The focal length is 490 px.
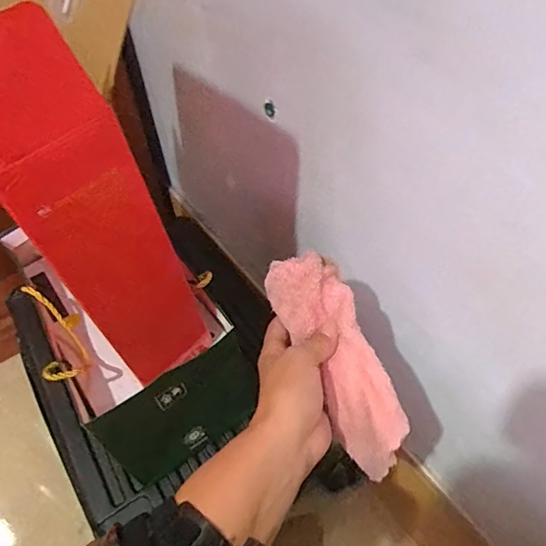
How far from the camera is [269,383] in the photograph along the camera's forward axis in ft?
1.17

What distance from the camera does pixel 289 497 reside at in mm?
334

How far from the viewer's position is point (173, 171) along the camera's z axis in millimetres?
956

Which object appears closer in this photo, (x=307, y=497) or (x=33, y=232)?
(x=33, y=232)

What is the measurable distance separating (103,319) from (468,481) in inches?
16.64

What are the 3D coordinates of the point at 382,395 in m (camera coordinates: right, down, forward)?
(0.083, 0.092, 0.373)

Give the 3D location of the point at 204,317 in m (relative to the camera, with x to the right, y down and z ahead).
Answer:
(-0.073, 0.048, 0.526)

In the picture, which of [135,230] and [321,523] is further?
[321,523]

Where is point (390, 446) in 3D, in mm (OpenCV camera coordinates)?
(86, 127, 363)

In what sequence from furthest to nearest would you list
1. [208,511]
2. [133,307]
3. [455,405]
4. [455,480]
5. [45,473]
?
[45,473], [455,480], [455,405], [133,307], [208,511]

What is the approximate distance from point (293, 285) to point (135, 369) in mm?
203

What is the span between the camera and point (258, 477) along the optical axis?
0.32 metres

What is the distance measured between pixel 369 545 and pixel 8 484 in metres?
0.59

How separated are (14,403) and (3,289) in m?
0.23

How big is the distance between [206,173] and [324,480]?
516 millimetres

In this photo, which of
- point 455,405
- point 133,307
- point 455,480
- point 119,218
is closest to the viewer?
point 119,218

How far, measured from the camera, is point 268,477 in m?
0.32

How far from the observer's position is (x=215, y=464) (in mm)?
328

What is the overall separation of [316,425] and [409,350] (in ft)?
0.66

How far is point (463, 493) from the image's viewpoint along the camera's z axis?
560mm

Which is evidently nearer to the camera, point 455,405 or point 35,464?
point 455,405

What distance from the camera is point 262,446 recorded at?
32.7cm

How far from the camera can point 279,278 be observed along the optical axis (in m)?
0.39
